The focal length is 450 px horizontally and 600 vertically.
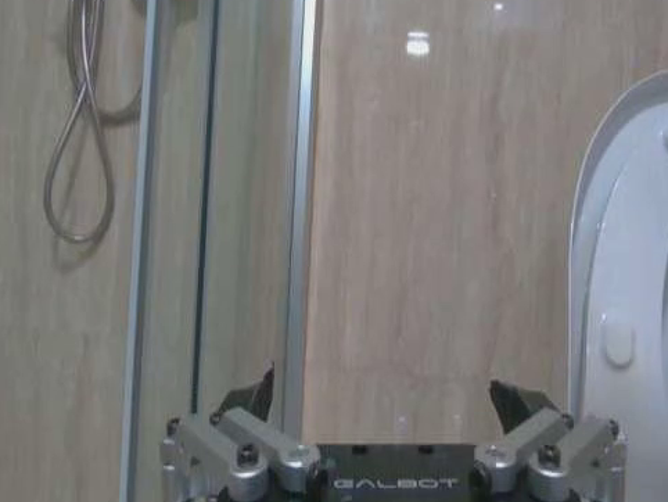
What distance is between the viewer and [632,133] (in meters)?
0.55

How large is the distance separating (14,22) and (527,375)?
3.910 feet

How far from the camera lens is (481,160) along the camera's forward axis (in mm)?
844

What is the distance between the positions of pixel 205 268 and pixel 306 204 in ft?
1.21

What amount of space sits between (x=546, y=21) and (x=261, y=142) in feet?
1.87

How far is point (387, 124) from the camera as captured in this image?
0.88 metres

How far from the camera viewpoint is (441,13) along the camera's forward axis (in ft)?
2.86

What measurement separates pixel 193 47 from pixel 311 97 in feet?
1.25

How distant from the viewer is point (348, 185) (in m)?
0.89

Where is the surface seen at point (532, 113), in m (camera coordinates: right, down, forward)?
(0.377, -0.197, 0.832)

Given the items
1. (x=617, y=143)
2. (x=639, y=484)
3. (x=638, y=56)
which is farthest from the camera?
(x=638, y=56)

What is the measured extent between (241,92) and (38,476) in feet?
2.44

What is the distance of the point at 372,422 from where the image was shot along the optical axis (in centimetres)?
83.6

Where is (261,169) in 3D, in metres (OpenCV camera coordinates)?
(-0.119, -0.099, 0.746)

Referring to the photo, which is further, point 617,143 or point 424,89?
point 424,89

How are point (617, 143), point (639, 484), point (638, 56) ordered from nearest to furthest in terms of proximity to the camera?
point (639, 484) → point (617, 143) → point (638, 56)

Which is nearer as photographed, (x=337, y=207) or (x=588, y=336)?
(x=588, y=336)

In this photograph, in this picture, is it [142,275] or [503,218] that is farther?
[503,218]

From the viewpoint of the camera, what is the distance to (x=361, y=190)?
880mm

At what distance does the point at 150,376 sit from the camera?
1.531 ft

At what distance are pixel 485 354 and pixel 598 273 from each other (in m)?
0.34

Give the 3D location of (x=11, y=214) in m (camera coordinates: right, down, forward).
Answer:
(-0.672, -0.057, 0.987)

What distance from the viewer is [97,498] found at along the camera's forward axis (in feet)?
2.97
